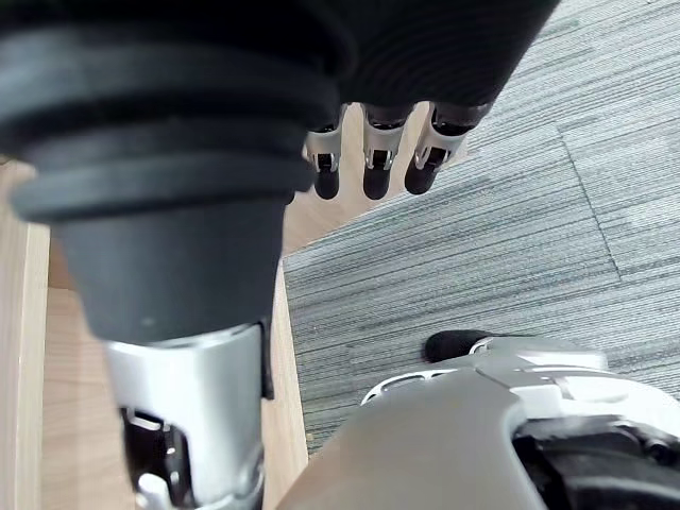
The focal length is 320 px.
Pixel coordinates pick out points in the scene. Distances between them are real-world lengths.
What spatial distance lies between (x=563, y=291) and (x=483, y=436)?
60.0 centimetres

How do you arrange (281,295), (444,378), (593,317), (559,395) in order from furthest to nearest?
(281,295) → (593,317) → (559,395) → (444,378)

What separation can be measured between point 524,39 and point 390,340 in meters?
0.594

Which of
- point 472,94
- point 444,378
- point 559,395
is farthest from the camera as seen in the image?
point 559,395

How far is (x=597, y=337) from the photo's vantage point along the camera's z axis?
512 millimetres

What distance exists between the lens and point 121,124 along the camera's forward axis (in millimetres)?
41

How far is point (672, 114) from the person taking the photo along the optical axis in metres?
0.547

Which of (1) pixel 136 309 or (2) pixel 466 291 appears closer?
(1) pixel 136 309

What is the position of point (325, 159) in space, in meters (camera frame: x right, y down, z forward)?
(-0.003, -0.055, 0.165)

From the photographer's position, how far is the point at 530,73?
650mm

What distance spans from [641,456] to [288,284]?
67.8 cm

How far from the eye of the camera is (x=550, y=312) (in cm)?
54.1

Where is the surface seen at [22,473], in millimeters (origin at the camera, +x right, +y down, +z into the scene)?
(-226, 152, 227)

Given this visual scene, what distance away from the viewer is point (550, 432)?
2.98 inches

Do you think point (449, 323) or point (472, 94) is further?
point (449, 323)

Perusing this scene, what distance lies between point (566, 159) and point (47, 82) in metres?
0.744

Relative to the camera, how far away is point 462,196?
63.8 cm

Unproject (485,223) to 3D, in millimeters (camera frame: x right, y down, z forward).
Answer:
(293, -82, 610)

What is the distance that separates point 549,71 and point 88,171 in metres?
0.849

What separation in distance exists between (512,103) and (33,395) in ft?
2.761

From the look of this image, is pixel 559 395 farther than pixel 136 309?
Yes

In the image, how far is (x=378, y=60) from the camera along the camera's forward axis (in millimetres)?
62

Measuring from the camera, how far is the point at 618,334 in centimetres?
50.3
